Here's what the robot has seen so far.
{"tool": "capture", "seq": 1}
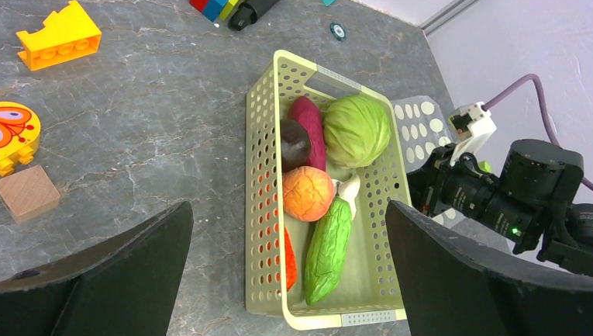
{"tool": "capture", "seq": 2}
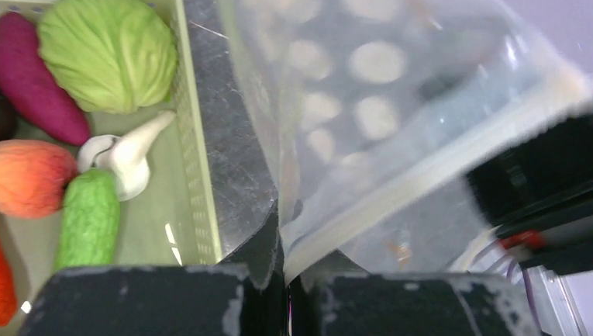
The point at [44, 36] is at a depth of 24.0 centimeters.
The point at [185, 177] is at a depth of 34.0 centimeters.
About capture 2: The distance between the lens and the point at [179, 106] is 31.8 centimeters.
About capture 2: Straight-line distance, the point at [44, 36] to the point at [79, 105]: 5.6 centimeters.
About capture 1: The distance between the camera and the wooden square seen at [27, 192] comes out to 24.4 centimeters.
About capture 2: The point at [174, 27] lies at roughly 28.3 centimeters from the camera.
